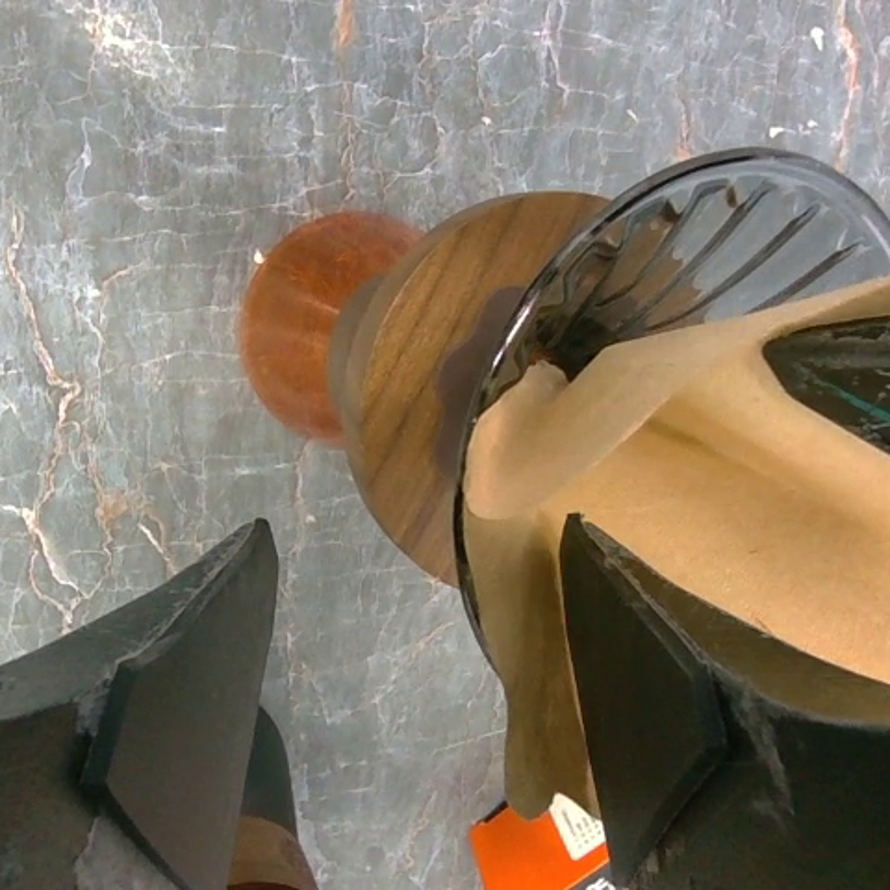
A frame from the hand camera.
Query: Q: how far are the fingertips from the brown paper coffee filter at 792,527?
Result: 7.1 cm
